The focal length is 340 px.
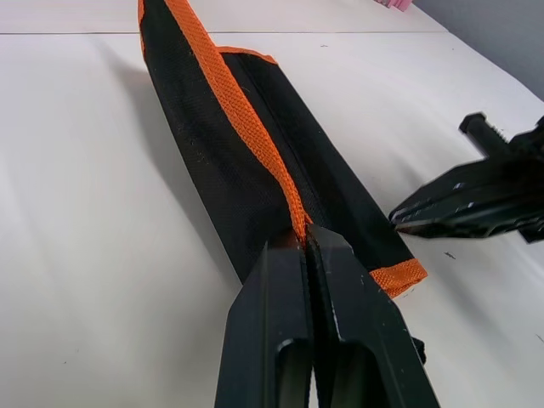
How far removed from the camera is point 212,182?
13.5 cm

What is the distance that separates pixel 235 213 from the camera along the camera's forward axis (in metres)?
0.125

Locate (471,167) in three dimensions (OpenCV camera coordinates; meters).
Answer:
(0.094, -0.017, 0.156)

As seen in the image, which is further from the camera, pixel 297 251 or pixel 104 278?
pixel 104 278

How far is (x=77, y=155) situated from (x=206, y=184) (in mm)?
58

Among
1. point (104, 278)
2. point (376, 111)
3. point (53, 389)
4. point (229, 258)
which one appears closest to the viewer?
point (53, 389)

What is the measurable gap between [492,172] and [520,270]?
11.0 centimetres

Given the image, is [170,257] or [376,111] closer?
[170,257]

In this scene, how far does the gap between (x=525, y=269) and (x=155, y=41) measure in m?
0.263

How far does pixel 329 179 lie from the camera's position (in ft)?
0.557

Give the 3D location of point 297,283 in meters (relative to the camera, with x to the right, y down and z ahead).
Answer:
(0.005, 0.016, 0.067)

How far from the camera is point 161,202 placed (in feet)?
0.478

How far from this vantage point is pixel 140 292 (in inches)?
4.67

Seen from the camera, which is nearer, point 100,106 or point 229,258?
point 229,258

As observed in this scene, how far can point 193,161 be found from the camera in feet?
0.486

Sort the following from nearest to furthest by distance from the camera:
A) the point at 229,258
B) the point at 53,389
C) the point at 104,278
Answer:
the point at 53,389, the point at 104,278, the point at 229,258

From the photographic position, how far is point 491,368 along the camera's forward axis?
0.521ft

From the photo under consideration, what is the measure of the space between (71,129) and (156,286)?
3.38 inches

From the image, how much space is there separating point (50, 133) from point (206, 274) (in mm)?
93

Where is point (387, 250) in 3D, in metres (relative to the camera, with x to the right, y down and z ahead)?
(0.053, 0.022, 0.154)

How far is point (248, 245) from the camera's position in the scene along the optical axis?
0.121 metres

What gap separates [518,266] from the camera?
8.68 inches
